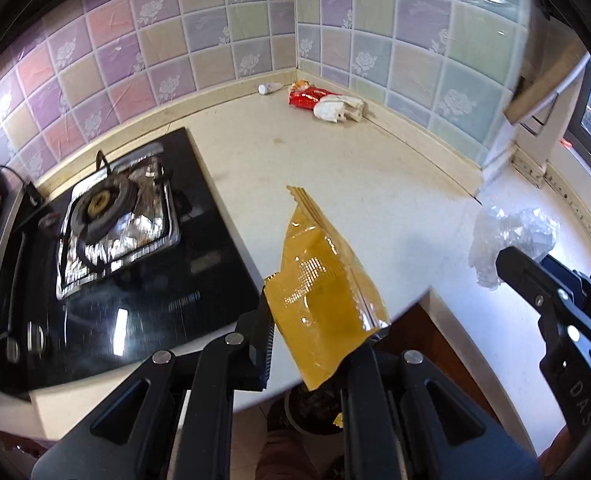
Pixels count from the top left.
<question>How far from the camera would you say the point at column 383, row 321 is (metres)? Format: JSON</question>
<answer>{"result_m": 0.075}</answer>
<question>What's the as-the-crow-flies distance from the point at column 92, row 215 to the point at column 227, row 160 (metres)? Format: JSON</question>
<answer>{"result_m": 0.231}</answer>
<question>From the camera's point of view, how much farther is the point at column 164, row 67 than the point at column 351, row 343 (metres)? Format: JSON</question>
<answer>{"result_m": 0.269}</answer>
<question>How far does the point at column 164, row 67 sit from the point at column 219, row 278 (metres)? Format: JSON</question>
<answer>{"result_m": 0.440}</answer>
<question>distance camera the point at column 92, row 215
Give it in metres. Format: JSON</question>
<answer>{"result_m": 0.253}</answer>
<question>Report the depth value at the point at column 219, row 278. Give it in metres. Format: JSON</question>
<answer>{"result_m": 0.245}</answer>
